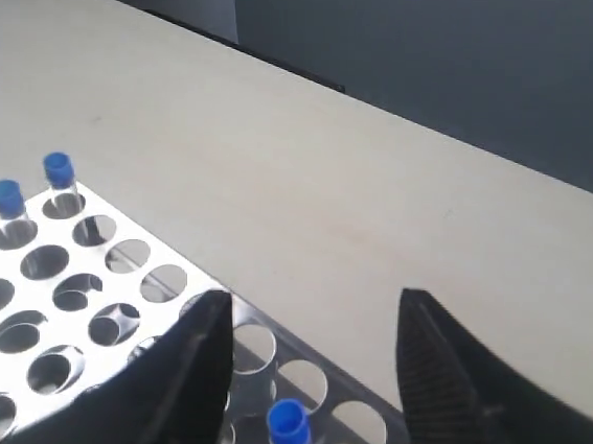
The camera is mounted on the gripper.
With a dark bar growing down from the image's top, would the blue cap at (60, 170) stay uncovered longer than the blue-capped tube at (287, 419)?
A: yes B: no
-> B: no
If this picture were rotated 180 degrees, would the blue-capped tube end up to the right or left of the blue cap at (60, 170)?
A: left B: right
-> A: left
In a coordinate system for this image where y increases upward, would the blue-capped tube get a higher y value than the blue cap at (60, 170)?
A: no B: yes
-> A: no
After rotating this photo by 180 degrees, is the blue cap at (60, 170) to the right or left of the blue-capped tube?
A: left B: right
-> B: right
